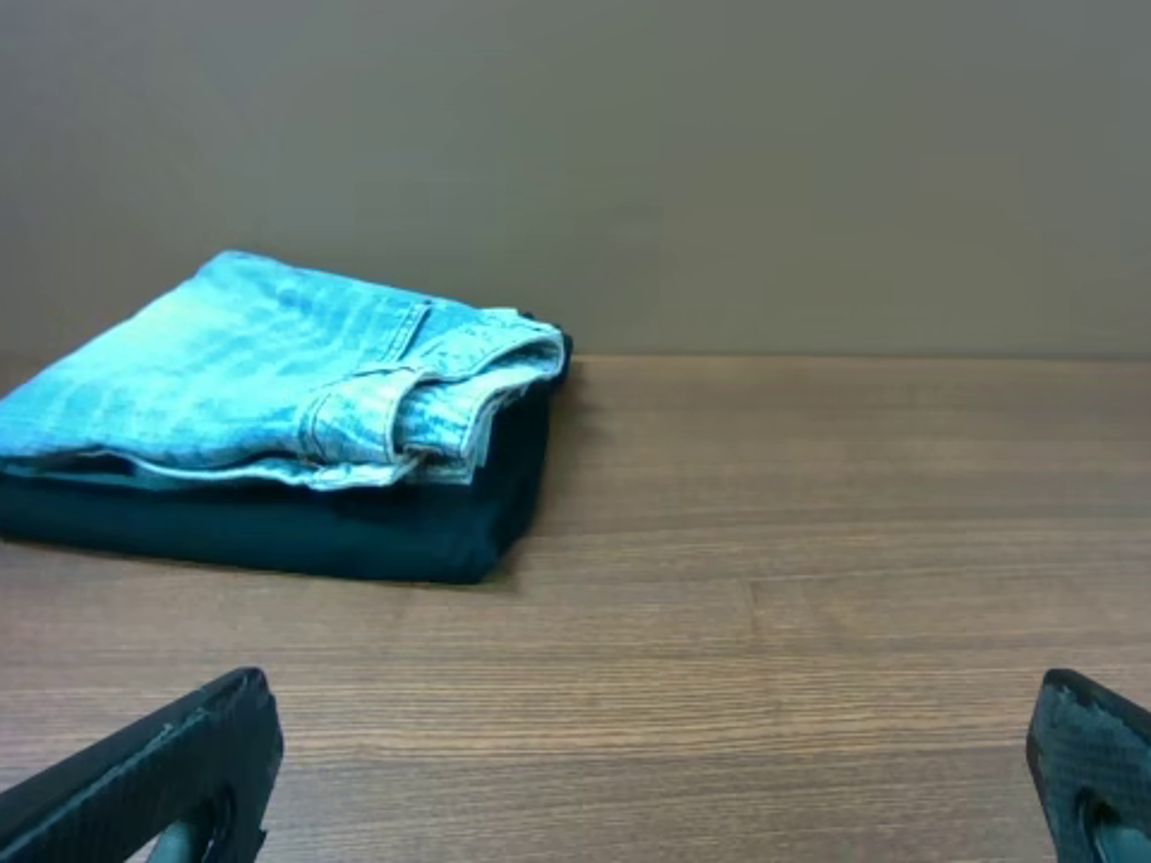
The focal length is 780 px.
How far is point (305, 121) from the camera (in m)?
0.529
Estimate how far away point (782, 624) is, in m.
0.365
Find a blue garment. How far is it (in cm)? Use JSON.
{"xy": [320, 406], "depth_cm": 36.6}
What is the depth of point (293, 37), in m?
0.502
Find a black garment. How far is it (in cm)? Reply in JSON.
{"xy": [406, 530], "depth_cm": 37.6}
